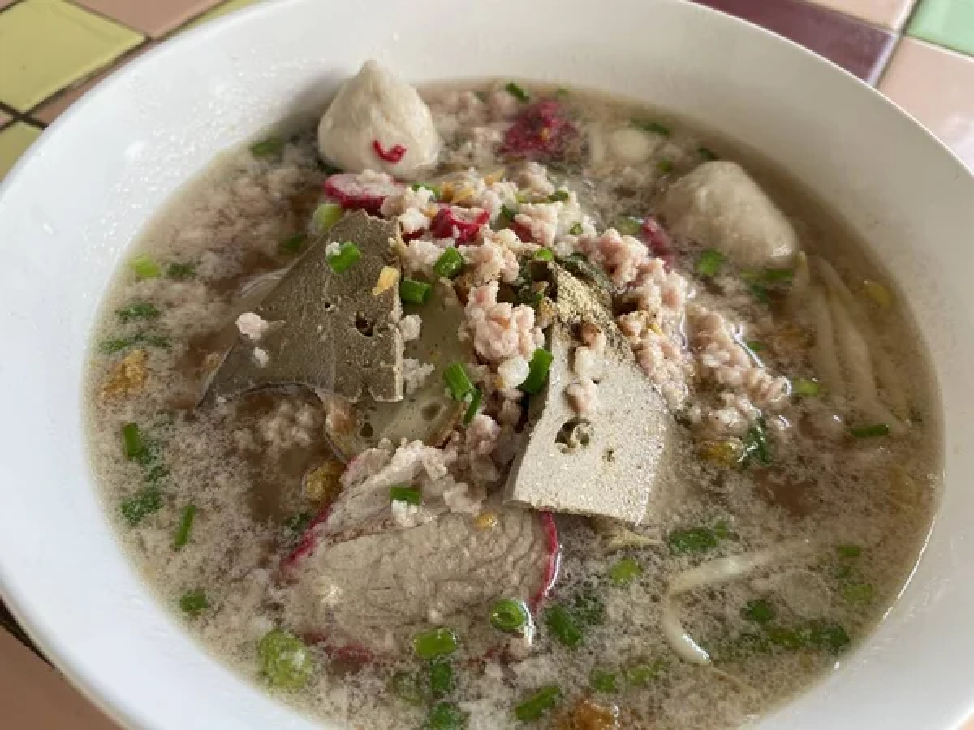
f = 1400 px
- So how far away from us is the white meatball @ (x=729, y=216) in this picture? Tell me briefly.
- Measured from the camera, the white meatball @ (x=729, y=216) is 312 mm away.
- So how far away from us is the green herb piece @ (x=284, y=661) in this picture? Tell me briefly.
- Measured from the camera, the green herb piece @ (x=284, y=661) is 244 mm away.
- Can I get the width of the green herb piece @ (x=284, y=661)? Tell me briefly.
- The green herb piece @ (x=284, y=661) is roughly 9 mm across.
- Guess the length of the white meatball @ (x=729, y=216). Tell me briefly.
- The longest side of the white meatball @ (x=729, y=216) is approximately 31 mm.
